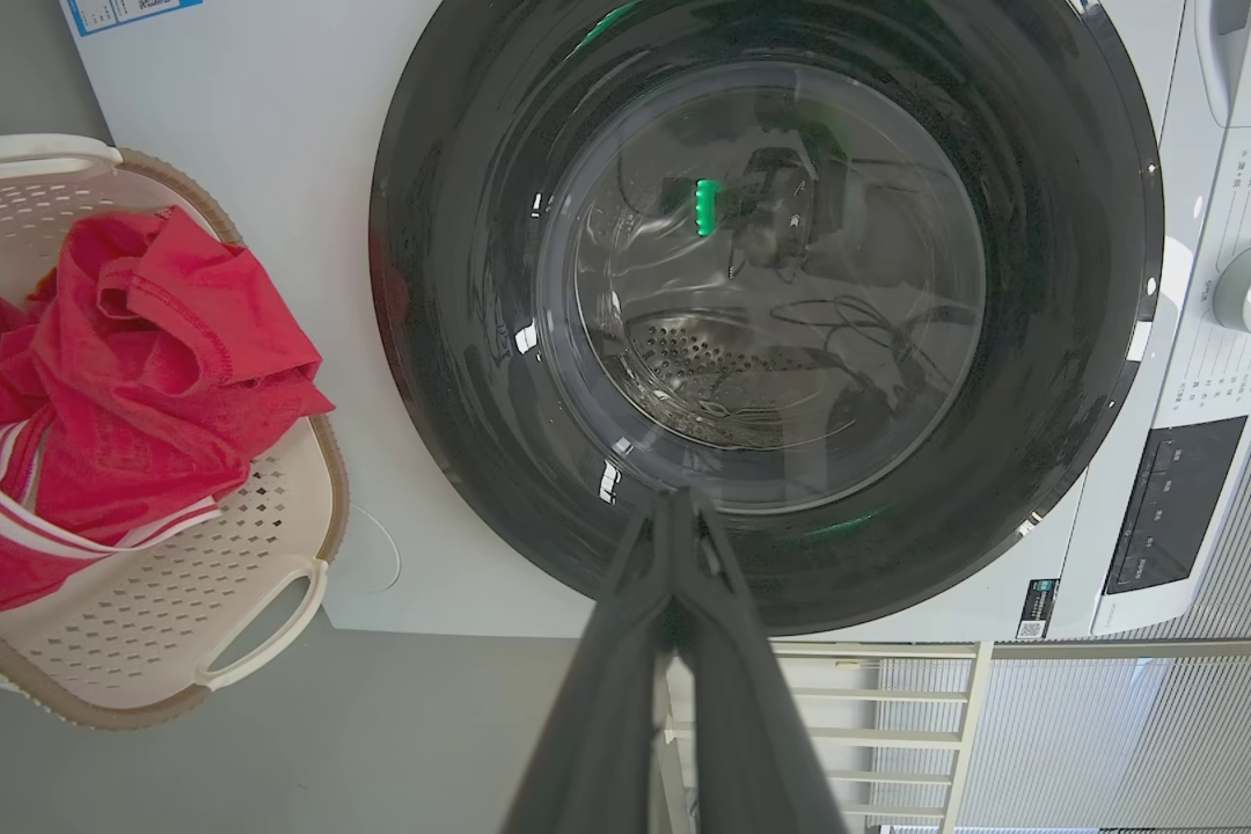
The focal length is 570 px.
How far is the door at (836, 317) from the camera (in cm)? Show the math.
Physical size ≈ 42.7 cm
Endpoints: (378, 317), (1141, 317)
Apparent size = 1141 - 378 = 763 px
Distance = focal length · physical size / apparent size = 570 · 42.7 / 763 = 31.9 cm
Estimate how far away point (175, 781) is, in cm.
39.3
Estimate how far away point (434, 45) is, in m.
0.282
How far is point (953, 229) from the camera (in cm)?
32.2
